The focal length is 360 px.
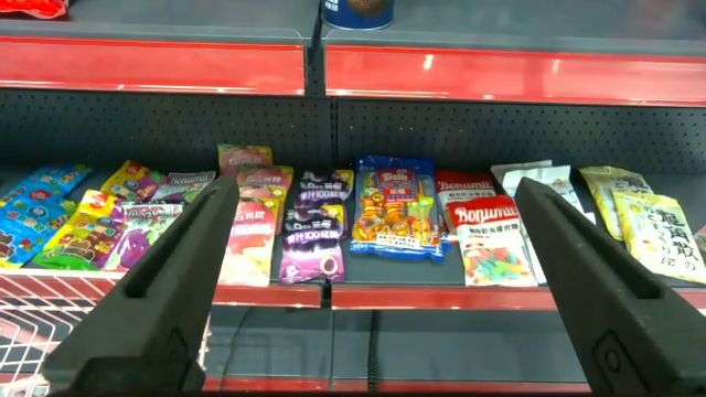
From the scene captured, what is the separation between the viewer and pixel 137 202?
69.7 cm

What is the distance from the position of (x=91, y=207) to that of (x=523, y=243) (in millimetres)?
807

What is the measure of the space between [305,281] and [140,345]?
542 mm

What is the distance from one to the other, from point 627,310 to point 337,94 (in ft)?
0.881

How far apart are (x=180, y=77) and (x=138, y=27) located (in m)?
0.056

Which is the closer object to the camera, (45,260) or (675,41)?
(675,41)

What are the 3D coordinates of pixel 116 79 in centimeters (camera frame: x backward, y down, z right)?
(-30.6, -10.9, -20.7)

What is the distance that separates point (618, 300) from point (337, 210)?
2.009ft

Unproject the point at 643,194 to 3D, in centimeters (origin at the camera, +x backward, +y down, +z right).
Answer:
(-73.4, -2.4, 58.9)

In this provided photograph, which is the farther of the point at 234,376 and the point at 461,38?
the point at 234,376

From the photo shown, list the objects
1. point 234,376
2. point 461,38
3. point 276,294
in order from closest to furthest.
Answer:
point 461,38
point 276,294
point 234,376

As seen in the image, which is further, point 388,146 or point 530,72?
point 388,146

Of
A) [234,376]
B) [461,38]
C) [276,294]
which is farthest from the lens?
[234,376]

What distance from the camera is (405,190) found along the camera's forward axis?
0.701 metres

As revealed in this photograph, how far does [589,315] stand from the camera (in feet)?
0.289

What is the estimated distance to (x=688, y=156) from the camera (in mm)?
793

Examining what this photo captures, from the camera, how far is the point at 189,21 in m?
0.312

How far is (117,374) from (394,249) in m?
0.568

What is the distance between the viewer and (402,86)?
0.999 ft

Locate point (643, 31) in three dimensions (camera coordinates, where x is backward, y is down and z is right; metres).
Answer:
(-0.315, -0.154, 0.253)

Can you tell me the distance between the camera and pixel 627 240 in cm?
67.1

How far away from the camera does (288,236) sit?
2.124 feet

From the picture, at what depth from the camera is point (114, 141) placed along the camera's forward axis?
736 millimetres
